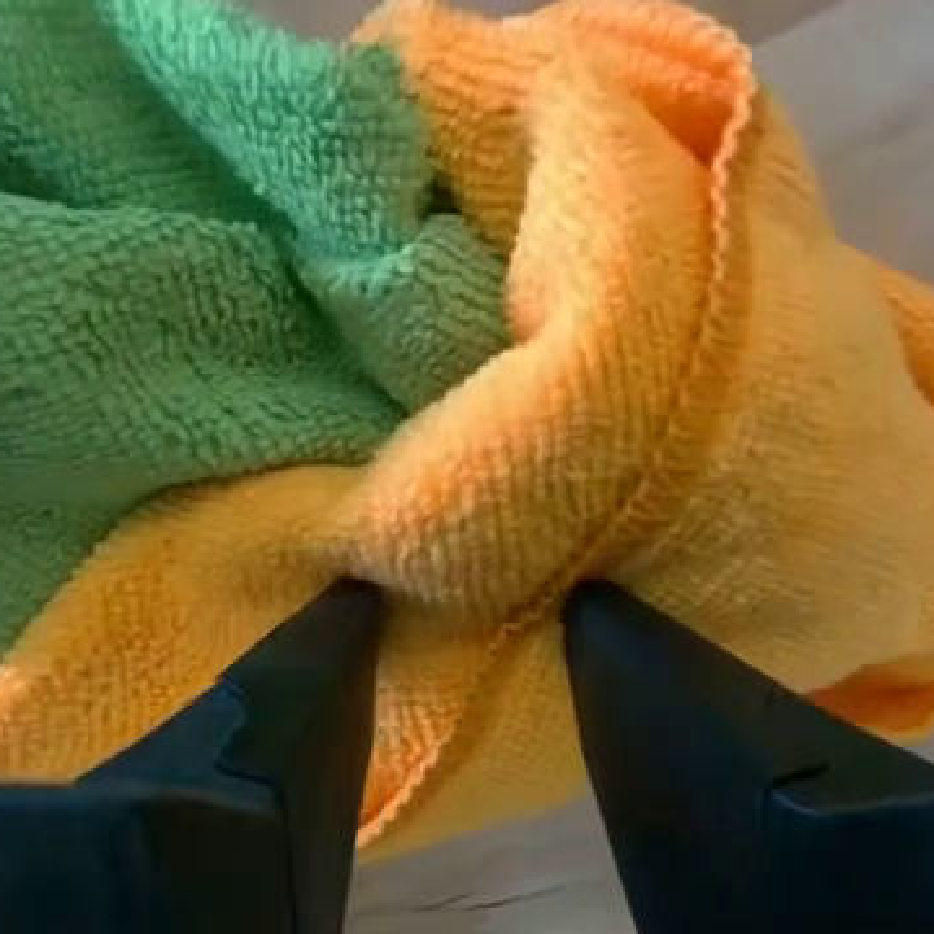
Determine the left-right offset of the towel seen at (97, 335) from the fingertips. left: 4.2 cm
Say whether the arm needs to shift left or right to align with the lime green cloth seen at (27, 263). left
